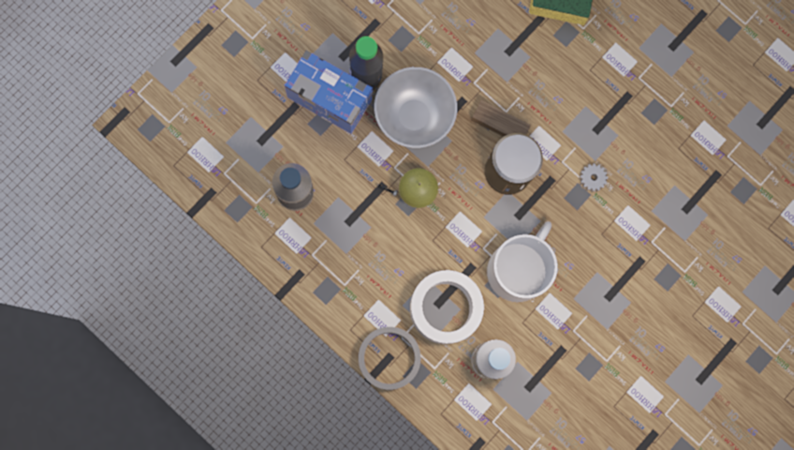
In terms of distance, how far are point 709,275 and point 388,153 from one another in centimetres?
53.1

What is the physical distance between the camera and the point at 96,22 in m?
2.568

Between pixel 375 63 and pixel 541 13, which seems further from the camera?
pixel 541 13

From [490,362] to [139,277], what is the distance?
4.124ft

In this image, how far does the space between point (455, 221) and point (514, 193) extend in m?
0.100

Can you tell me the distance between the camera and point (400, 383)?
1.551 m

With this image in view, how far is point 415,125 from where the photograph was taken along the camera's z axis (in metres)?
1.630

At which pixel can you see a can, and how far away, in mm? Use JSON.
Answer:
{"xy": [513, 163], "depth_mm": 1518}

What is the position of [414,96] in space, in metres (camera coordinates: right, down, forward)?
(0.027, -0.201, 1.636)

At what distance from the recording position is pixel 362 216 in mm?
1610

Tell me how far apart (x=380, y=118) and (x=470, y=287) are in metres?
0.293

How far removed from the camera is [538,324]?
159.5 cm

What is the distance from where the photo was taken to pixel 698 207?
1631 mm

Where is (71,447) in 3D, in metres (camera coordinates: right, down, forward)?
(-0.457, 0.312, 1.469)

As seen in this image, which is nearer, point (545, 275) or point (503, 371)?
point (503, 371)

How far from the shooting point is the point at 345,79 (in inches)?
61.71

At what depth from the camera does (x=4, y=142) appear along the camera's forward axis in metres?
2.516

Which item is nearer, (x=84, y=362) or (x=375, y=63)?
(x=375, y=63)
